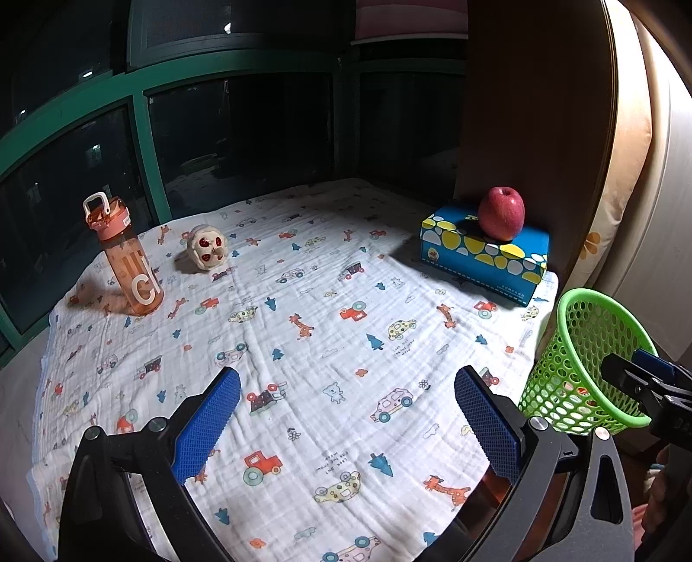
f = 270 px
- Not the pixel distance, the real one: how far is point (x=248, y=449) from point (x=157, y=121)? Report lengths in inches.
- 26.6 inches
- How far from the camera would you say point (x=389, y=442) is? Report lengths in inches.
- 9.3 inches
- depth check: point (x=481, y=323) vs point (x=248, y=449), which is farther
- Point (x=481, y=323)
- Range to point (x=313, y=436)? Report lengths in inches.
- 9.7 inches
- How far is point (x=157, y=121) from where the picture was taken? Report lengths in inches.
- 15.8 inches
